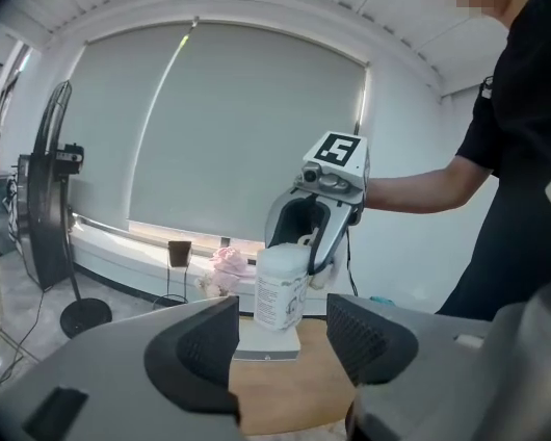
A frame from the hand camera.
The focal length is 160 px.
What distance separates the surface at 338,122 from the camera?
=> approx. 1209 millimeters
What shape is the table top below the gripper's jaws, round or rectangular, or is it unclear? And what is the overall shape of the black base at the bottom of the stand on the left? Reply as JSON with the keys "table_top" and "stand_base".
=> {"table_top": "unclear", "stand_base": "round"}
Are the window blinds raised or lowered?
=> The blinds are lowered, covering most of the window.
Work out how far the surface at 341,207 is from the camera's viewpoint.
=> approx. 190 millimeters
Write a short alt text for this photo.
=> A person in dark clothes uses a hand-held gripper to hold a white container over a table in a bright room, seen from between another gripper's jaws.
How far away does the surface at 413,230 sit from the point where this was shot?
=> approx. 1218 millimeters
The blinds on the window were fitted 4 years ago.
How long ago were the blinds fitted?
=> 4 years ago
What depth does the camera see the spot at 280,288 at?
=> approx. 143 millimeters
